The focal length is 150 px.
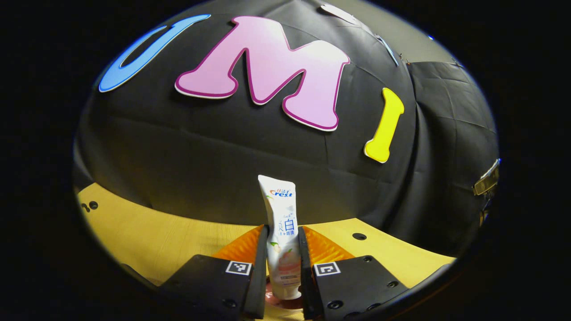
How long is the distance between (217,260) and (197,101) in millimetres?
263

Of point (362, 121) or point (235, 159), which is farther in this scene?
point (362, 121)

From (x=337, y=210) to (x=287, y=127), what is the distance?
33.0 centimetres

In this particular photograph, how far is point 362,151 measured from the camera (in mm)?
368

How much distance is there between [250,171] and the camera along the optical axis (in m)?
0.279

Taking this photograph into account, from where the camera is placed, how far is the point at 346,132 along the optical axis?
1.080 feet

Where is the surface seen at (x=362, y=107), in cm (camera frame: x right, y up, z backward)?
(21.5, 18.3, -32.7)

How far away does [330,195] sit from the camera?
1.247 ft

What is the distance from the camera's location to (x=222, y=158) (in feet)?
0.823

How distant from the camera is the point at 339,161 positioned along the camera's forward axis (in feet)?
1.142

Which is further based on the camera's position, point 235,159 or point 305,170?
point 305,170

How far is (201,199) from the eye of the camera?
0.861 feet

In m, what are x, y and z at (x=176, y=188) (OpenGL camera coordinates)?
(-0.231, -0.056, -0.233)

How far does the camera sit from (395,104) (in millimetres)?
376

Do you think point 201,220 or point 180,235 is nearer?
point 180,235

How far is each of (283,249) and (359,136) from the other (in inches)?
14.18

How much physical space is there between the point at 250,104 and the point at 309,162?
187 mm
